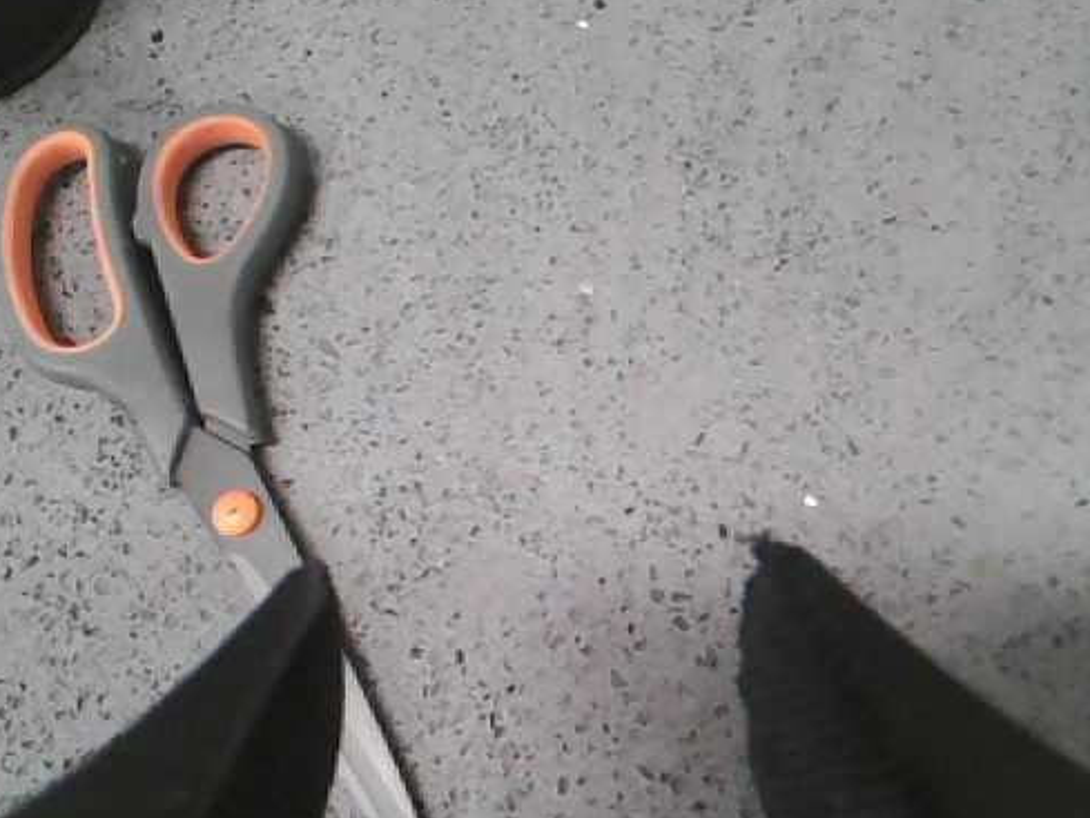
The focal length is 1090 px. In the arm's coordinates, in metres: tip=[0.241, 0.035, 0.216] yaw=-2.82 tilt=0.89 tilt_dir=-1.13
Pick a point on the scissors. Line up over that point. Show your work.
Scissors: pixel (174, 353)
Spot straight below the gripper: (637, 778)
Offset right in the image ~ -0.099 m
Offset up in the image ~ 0.095 m
Image right, in the arm's axes = (cos(yaw), sin(yaw)) = (cos(-2.82), sin(-2.82)) = (-0.949, -0.316)
Image up, in the arm's axes = (-sin(yaw), cos(yaw)) = (0.316, -0.949)
Move = offset right * image right + offset up * image up = -0.099 * (-0.949, -0.316) + 0.095 * (0.316, -0.949) = (0.124, -0.059) m
Goal = tip + move = (0.241, 0.035) + (0.124, -0.059) = (0.365, -0.024) m
Distance to move = sqrt(0.124**2 + (-0.059)**2) = 0.137 m
Lined up before moving (within 0.02 m)? 0.137 >= 0.02, so no
